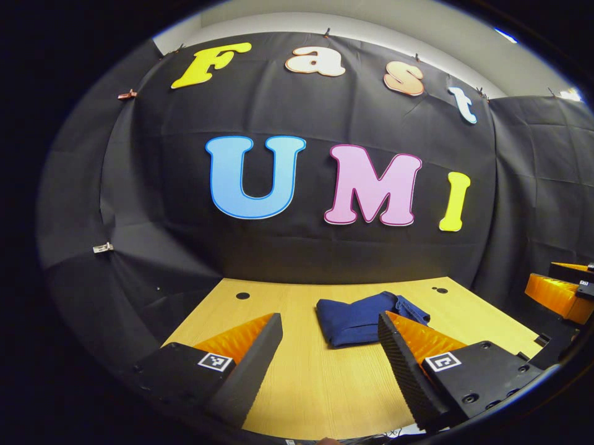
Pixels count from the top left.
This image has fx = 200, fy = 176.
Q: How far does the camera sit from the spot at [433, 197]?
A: 0.644 metres
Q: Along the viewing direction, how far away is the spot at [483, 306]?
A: 0.481 metres
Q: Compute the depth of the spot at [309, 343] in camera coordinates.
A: 0.455 metres
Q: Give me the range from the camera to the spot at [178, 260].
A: 0.718 metres
